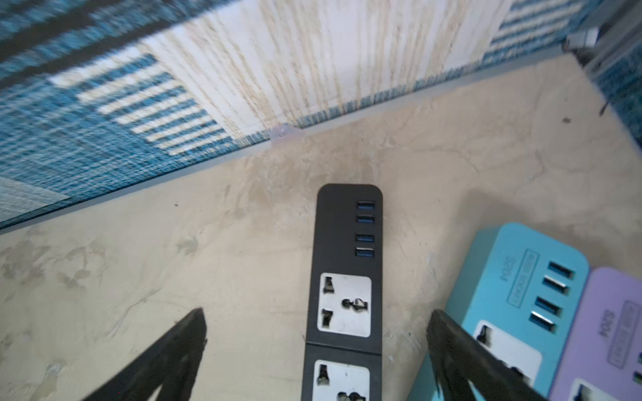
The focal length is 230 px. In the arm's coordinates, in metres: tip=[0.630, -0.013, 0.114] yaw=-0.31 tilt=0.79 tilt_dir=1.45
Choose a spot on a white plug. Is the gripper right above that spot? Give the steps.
White plug: at (344, 313)
Spot straight below the gripper: (335, 308)
Offset right in the picture ≈ 0.006 m
Offset up in the picture ≈ -0.003 m
Picture right, in the arm's axes = (cos(yaw), sin(yaw)) = (cos(-0.31), sin(-0.31)) = (0.952, -0.305)
Picture up, in the arm's axes = (-sin(yaw), cos(yaw)) = (0.305, 0.952)
Move = offset right × picture right + offset up × picture up = 0.006 × (0.952, -0.305) + (-0.003) × (0.305, 0.952) = (0.005, -0.005) m
Target = tip + move = (0.630, -0.013) + (0.005, -0.005) = (0.635, -0.018) m
Distance to move = √(0.005² + (-0.005)²) = 0.007 m
Lined up (within 0.02 m)? 0.007 < 0.02, so yes
